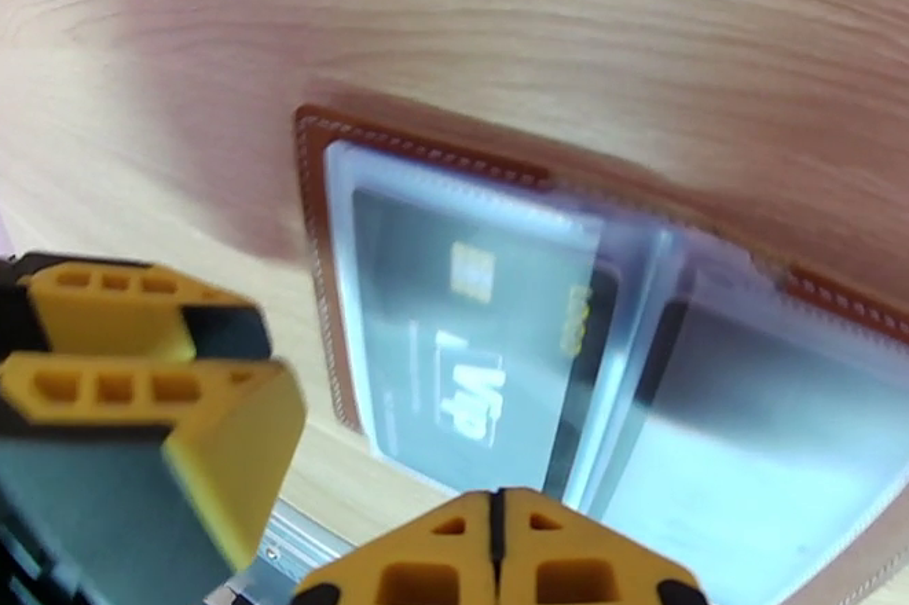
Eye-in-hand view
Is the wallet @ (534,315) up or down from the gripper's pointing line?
Up.
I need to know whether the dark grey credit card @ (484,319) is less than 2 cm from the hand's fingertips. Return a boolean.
False
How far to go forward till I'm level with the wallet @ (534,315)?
2.9 cm.
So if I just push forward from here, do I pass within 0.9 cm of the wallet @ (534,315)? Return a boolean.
False
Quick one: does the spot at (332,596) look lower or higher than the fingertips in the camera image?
Lower.
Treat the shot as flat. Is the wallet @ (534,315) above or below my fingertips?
Above.
